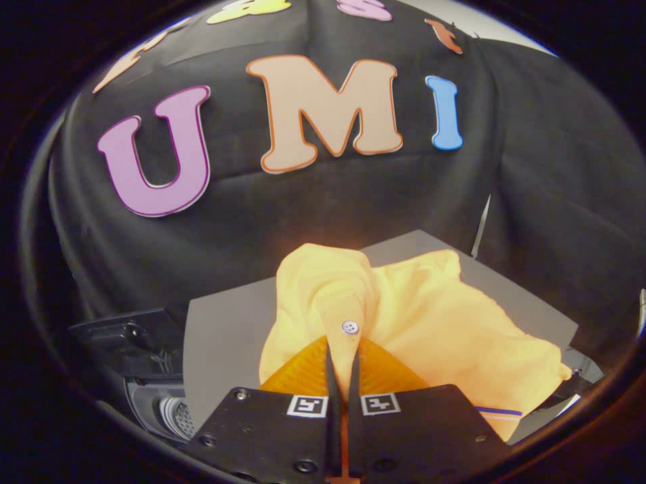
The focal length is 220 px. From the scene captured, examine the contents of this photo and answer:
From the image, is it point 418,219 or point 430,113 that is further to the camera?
point 418,219

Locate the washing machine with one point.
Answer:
(138, 349)

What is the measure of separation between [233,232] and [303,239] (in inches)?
6.86

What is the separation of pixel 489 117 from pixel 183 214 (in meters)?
0.99

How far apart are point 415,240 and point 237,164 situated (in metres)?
0.38

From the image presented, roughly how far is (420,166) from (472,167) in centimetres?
24.4

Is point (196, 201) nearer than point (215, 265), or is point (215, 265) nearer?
point (196, 201)

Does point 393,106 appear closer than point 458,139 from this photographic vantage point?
Yes

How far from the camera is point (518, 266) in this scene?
65.6cm

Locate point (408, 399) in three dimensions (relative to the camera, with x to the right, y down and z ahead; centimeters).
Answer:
(2.9, 6.6, 5.5)

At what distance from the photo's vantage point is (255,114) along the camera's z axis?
34.9 cm

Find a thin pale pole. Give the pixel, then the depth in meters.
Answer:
(480, 228), 0.783 meters

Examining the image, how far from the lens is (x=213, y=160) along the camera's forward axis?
1.261ft

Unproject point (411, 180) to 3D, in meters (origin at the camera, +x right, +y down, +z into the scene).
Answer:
(0.234, -0.194, 0.541)

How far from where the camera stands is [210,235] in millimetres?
482

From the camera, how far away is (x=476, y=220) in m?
0.71

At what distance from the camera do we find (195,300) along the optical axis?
0.862 feet

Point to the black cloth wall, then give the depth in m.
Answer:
(327,202), 0.509 m

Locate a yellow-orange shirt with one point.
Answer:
(421, 316)

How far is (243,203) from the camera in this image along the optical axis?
1.508 ft

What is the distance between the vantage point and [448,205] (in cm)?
62.6
